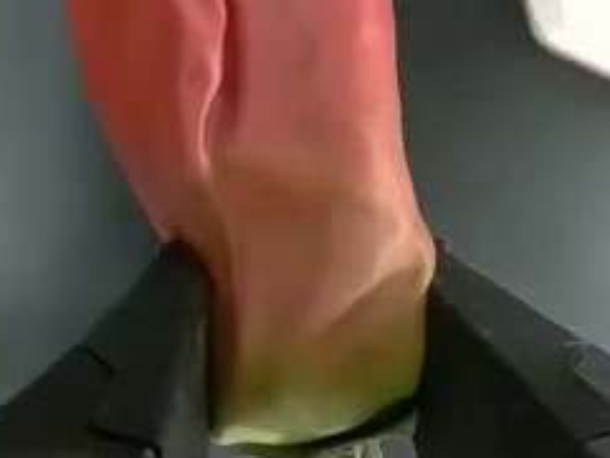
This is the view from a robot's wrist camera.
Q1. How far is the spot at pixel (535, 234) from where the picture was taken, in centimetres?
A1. 23.8 cm

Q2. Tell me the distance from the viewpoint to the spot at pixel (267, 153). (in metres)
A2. 0.094 m

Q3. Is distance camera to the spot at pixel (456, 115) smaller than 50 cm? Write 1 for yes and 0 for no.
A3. 1

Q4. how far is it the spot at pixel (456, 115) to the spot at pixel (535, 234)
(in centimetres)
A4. 4.0 cm

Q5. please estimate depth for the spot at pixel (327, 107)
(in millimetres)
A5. 94 mm

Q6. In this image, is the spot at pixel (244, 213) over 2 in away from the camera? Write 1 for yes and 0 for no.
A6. 1

